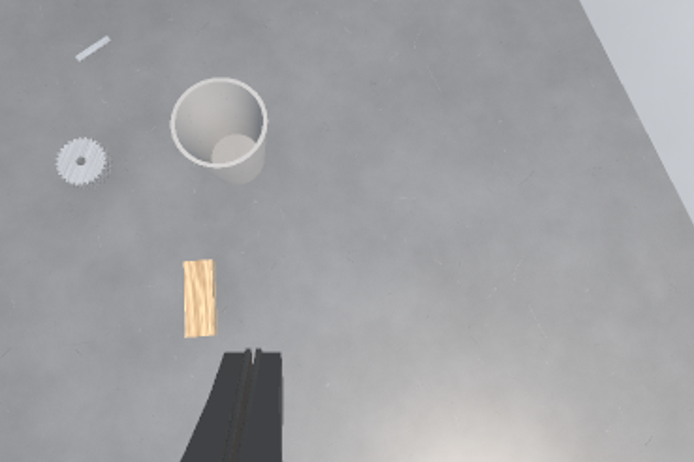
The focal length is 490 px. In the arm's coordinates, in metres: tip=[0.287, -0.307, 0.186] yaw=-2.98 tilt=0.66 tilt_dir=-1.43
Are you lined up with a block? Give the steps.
Block: pixel (200, 299)
Where the gripper would land if lowered vertically: (298, 335)
Offset right in the picture ≈ -0.074 m
Offset up in the picture ≈ 0.027 m
Picture right, in the arm's axes = (cos(yaw), sin(yaw)) = (cos(-2.98), sin(-2.98)) = (-0.987, -0.161)
Picture up, in the arm's axes = (-sin(yaw), cos(yaw)) = (0.161, -0.987)
Move = offset right · picture right + offset up · picture up = -0.074 · (-0.987, -0.161) + 0.027 · (0.161, -0.987) = (0.077, -0.015) m
New position = tip + move = (0.287, -0.307) + (0.077, -0.015) = (0.364, -0.322) m
Length of the move = √(0.077² + (-0.015)²) = 0.078 m
Lined up (within 0.02 m)? 0.078 ≥ 0.02, so no
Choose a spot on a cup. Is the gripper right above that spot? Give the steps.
Cup: pixel (222, 128)
Where the gripper would land if lowered vertically: (298, 335)
Offset right in the picture ≈ -0.061 m
Offset up in the picture ≈ 0.163 m
Picture right, in the arm's axes = (cos(yaw), sin(yaw)) = (cos(-2.98), sin(-2.98)) = (-0.987, -0.161)
Picture up, in the arm's axes = (-sin(yaw), cos(yaw)) = (0.161, -0.987)
Move = offset right · picture right + offset up · picture up = -0.061 · (-0.987, -0.161) + 0.163 · (0.161, -0.987) = (0.086, -0.151) m
New position = tip + move = (0.287, -0.307) + (0.086, -0.151) = (0.373, -0.458) m
Length of the move = √(0.086² + (-0.151)²) = 0.174 m
Lined up (within 0.02 m)? 0.174 ≥ 0.02, so no
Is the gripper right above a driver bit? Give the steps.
Driver bit: pixel (93, 47)
Where the gripper would land if lowered vertically: (298, 335)
Offset right in the picture ≈ -0.176 m
Offset up in the picture ≈ 0.242 m
Picture right, in the arm's axes = (cos(yaw), sin(yaw)) = (cos(-2.98), sin(-2.98)) = (-0.987, -0.161)
Picture up, in the arm's axes = (-sin(yaw), cos(yaw)) = (0.161, -0.987)
Move = offset right · picture right + offset up · picture up = -0.176 · (-0.987, -0.161) + 0.242 · (0.161, -0.987) = (0.213, -0.211) m
New position = tip + move = (0.287, -0.307) + (0.213, -0.211) = (0.500, -0.518) m
Length of the move = √(0.213² + (-0.211)²) = 0.300 m
Lined up (within 0.02 m)? 0.300 ≥ 0.02, so no
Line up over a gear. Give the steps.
Gear: pixel (83, 164)
Where the gripper would land if lowered vertically: (298, 335)
Offset right in the picture ≈ -0.177 m
Offset up in the picture ≈ 0.138 m
Picture right, in the arm's axes = (cos(yaw), sin(yaw)) = (cos(-2.98), sin(-2.98)) = (-0.987, -0.161)
Picture up, in the arm's axes = (-sin(yaw), cos(yaw)) = (0.161, -0.987)
Move = offset right · picture right + offset up · picture up = -0.177 · (-0.987, -0.161) + 0.138 · (0.161, -0.987) = (0.197, -0.108) m
New position = tip + move = (0.287, -0.307) + (0.197, -0.108) = (0.484, -0.415) m
Length of the move = √(0.197² + (-0.108)²) = 0.225 m
Lined up to begin with (within 0.02 m)? 0.225 ≥ 0.02, so no
